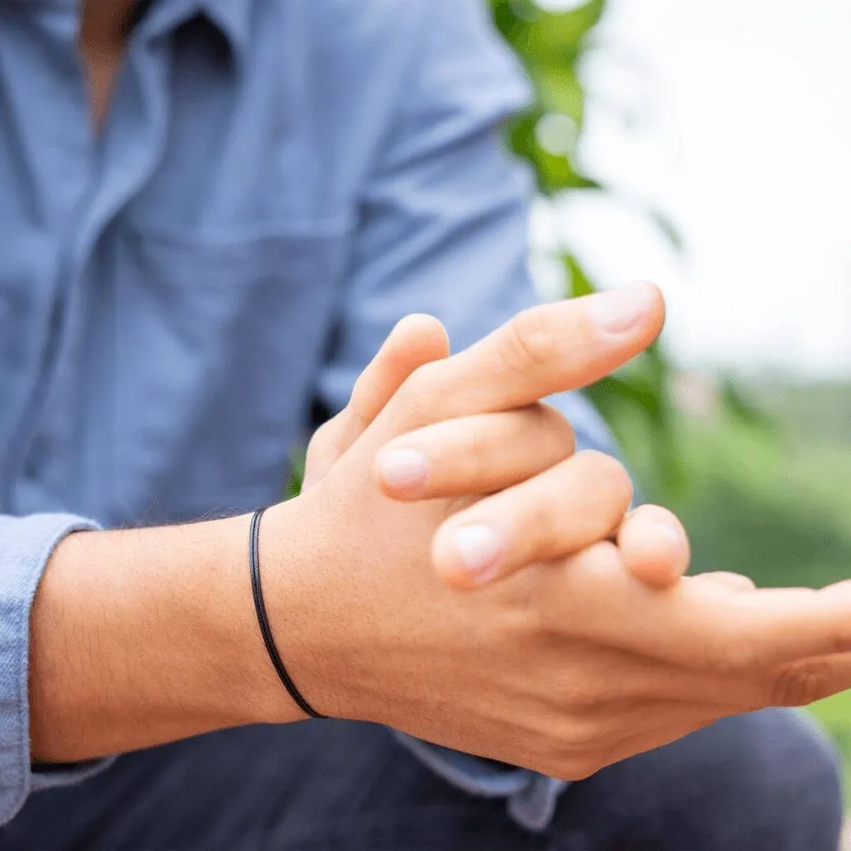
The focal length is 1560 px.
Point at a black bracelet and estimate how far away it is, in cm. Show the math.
Location: (266, 618)
Opposite edges: (252, 515), (312, 717)
Apparent size = √((312 - 252)² + (717 - 515)²) = 211 px
True size ≈ 6.0 cm
Distance = focal length · true size / apparent size = 1560 · 6.0 / 211 = 44.4 cm
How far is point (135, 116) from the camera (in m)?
0.619
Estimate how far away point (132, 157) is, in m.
0.613
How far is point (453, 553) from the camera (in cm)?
39.8
